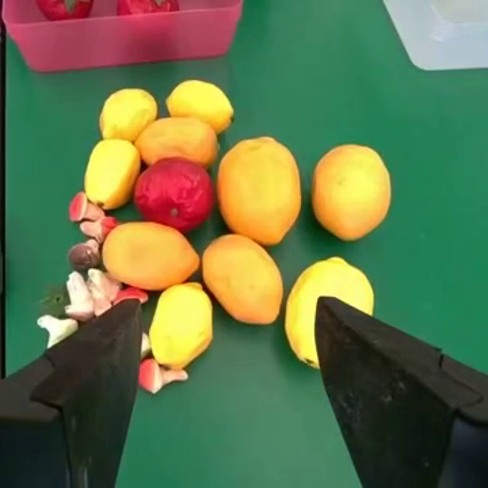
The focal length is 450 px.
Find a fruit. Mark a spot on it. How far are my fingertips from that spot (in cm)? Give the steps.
Where the fingertips would meet: pixel (233, 319), depth ≈ 10.9 cm
Fruit: pixel (256, 176), depth ≈ 37.9 cm
Forward = object depth − fingertip depth = 37.9 − 10.9 = 27.0 cm
Right of the fingertips ≈ 4.7 cm
Down from the fingertips ≈ -7.5 cm
Distance = √(forward² + right² + down²) = √(27.0² + 4.7² + (-7.5)²) = 28.4 cm
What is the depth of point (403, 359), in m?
0.073
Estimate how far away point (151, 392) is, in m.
0.360
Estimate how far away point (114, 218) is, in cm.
41.9
